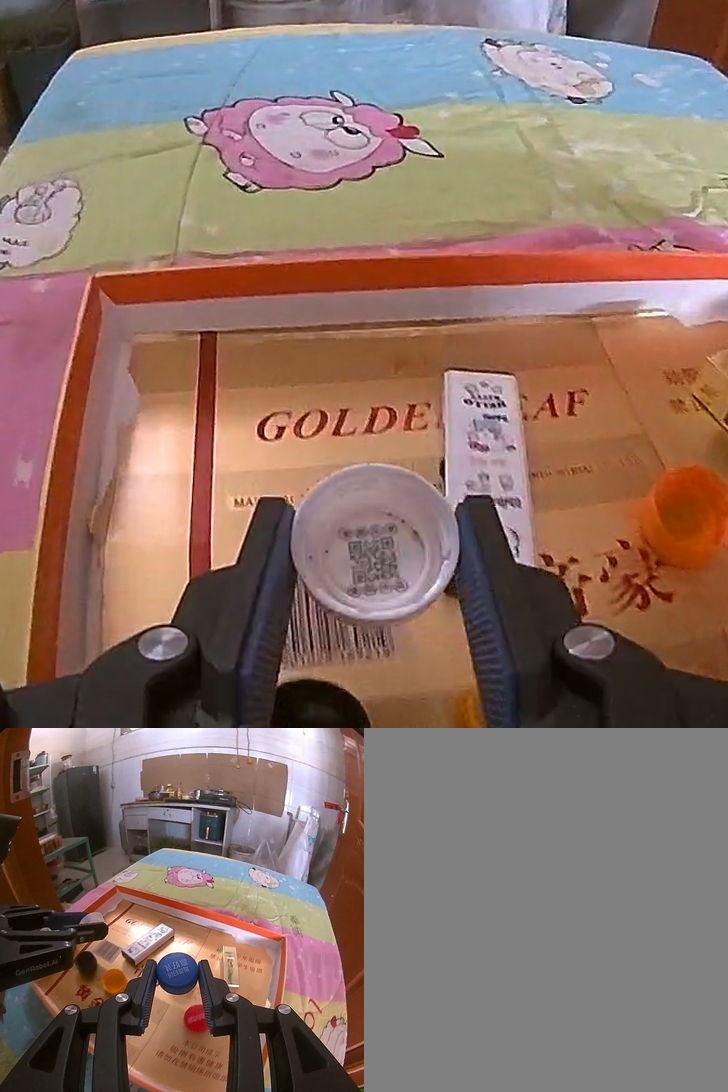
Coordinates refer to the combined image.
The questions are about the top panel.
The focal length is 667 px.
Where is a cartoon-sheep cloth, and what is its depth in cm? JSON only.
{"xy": [386, 152], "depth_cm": 33.6}
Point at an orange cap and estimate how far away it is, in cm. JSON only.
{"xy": [694, 516], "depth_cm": 18.4}
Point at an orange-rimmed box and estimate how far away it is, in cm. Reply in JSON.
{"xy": [66, 455], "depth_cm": 17.1}
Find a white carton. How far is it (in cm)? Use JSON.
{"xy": [485, 455], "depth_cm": 19.1}
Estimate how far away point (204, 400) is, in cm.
21.5
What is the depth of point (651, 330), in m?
0.25
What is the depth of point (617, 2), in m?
1.30
